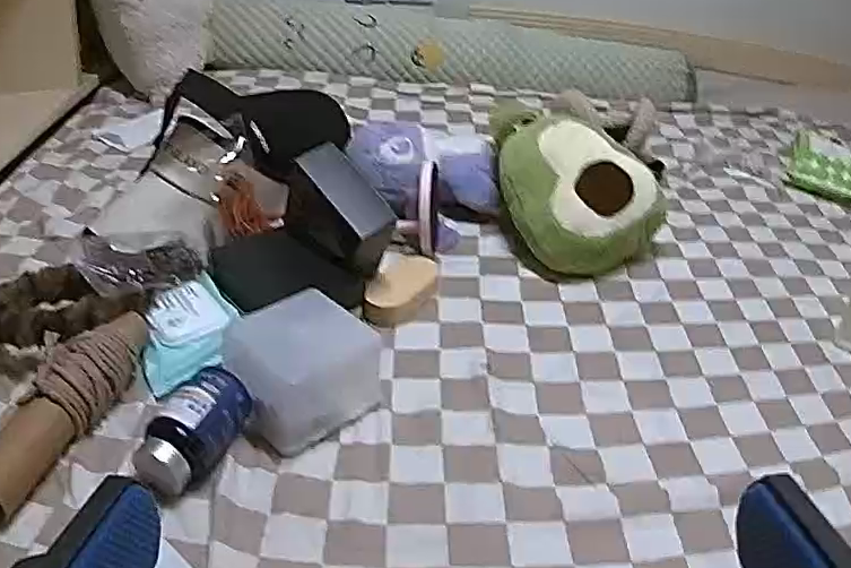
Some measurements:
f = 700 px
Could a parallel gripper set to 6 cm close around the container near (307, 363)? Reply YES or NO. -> NO
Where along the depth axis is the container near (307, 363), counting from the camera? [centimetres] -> Roughly 47.4 cm.
